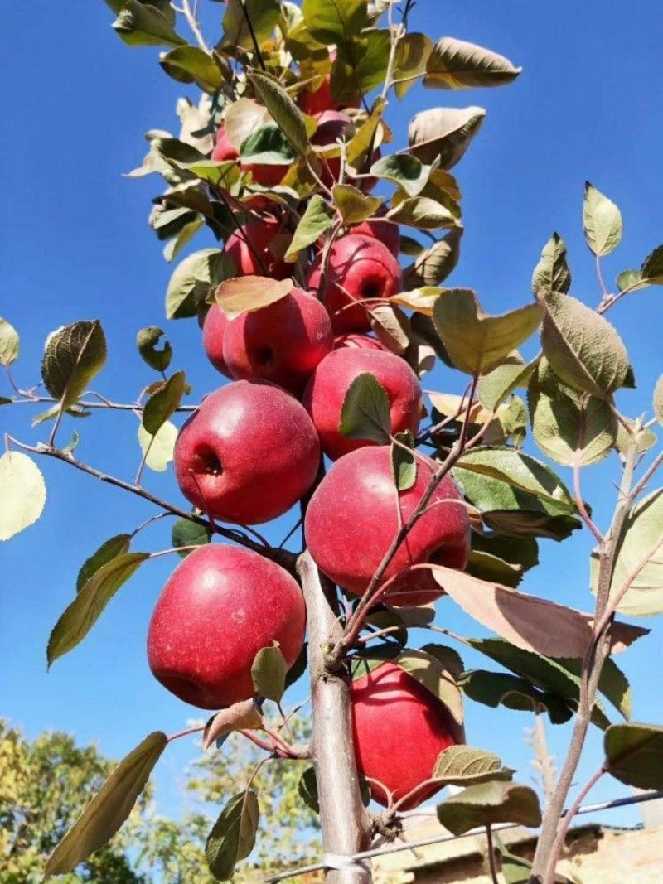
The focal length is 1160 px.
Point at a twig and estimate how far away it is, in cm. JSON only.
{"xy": [164, 504], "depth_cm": 60.1}
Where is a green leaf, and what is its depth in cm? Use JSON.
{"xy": [527, 616], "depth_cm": 49.4}
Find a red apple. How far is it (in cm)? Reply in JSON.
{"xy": [375, 524], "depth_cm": 56.6}
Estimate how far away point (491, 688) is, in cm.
57.2
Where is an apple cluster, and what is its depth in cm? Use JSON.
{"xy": [280, 470], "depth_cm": 61.7}
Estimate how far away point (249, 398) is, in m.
0.63
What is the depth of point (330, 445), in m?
0.67
